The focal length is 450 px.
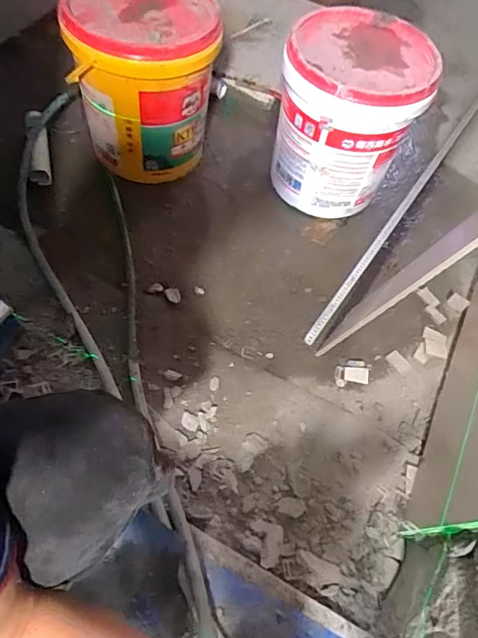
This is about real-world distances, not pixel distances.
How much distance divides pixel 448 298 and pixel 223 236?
539 millimetres

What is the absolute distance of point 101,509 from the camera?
329 millimetres

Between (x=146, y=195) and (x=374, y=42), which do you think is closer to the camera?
(x=374, y=42)

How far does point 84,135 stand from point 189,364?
2.179 feet

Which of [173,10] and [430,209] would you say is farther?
[430,209]

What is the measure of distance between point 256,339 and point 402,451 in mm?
355

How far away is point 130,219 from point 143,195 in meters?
0.07

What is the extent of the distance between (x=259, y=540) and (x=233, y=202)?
0.77 m

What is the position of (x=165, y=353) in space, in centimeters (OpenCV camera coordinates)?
(-14.2, 6.7, 87.3)

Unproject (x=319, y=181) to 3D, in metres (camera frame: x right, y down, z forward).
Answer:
(0.184, -0.313, 1.031)

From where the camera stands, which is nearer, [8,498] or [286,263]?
[8,498]

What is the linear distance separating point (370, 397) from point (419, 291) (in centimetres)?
29.6

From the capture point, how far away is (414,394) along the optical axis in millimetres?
920

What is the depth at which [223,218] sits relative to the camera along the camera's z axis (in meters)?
1.12

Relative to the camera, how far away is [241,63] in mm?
1209

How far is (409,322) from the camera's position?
101.1cm

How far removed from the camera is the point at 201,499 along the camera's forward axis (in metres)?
0.75

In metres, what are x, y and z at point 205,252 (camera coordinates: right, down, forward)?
(-0.078, -0.155, 1.050)

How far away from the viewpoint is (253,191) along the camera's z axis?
1159mm

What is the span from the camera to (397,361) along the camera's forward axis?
37.59 inches

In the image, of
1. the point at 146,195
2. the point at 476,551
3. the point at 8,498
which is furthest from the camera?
the point at 146,195

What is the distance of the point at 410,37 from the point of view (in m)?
0.96

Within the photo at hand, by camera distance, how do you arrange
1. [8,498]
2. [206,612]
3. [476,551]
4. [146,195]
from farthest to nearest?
[146,195] → [206,612] → [476,551] → [8,498]
